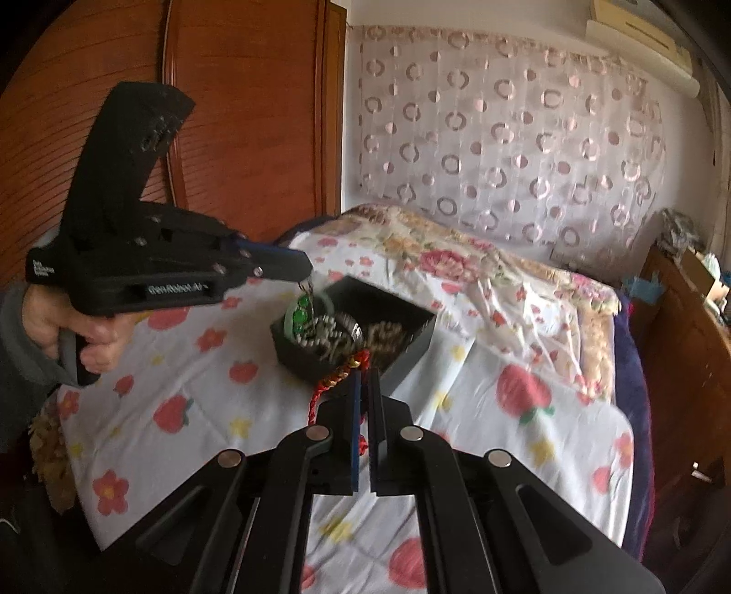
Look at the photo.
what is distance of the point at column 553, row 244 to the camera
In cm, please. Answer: Approx. 160.2 cm.
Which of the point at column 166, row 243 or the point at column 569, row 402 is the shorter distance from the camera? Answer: The point at column 166, row 243.
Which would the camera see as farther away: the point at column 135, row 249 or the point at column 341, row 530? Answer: The point at column 341, row 530.
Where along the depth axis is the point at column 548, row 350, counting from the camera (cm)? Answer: Approx. 67.0 cm.
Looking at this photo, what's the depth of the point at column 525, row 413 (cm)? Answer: Approx. 25.2 cm.
